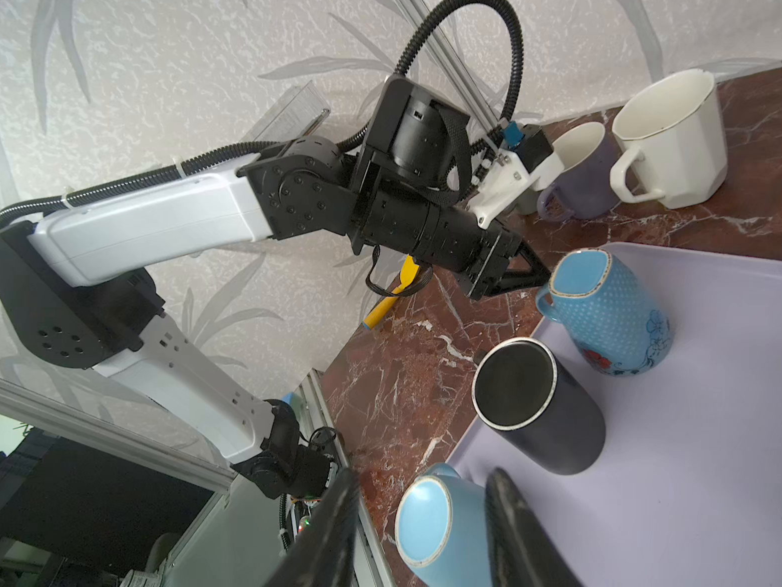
If the blue flower mug @ column 440, row 515 were turned to face away from the blue flowered mug @ column 614, row 321, which way would it face in the image, right or left?
left

Trimming one side off the image so that the white mug @ column 654, row 117 stays in, which side goes, the left or right?
left

A horizontal scan of the image sees the blue flowered mug @ column 614, row 321 before the blue flower mug @ column 440, row 515. At which edge, left or right, does the scan finish?
left

Suppose the picture is drawn on a screen starting at its bottom row. Which shows up first, the blue flower mug @ column 440, row 515 or the black mug @ column 530, row 400?
the blue flower mug

In a top-to-bottom list of what's in the photo, would the white mug @ column 654, row 117 be placed ahead of the blue flowered mug @ column 614, row 321?
yes

Say the white mug @ column 654, row 117 is blown leftward. Does it drift toward the edge or the middle of the image?
the middle

